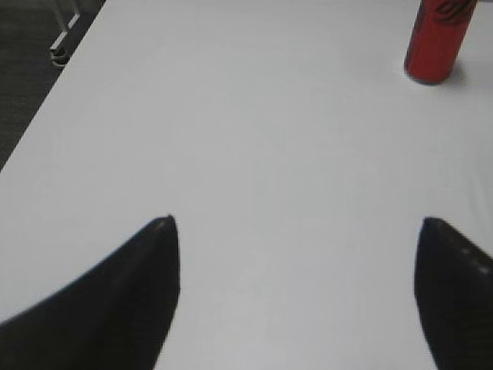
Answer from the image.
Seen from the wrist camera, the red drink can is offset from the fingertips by 156 millimeters to the right.
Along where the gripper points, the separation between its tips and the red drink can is 385 millimeters.
